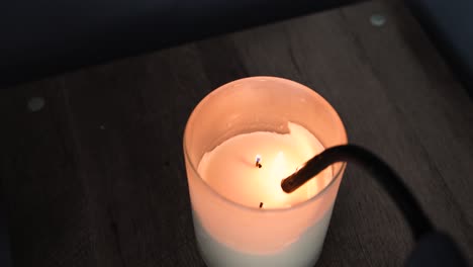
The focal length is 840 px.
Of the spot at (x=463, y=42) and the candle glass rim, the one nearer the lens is the candle glass rim.
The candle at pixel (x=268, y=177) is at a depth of 45.6 centimeters.
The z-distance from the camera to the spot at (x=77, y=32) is 61.3 centimeters.
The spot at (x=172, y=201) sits 51.7 centimeters from the camera.
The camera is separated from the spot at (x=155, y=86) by 56.9 centimeters.
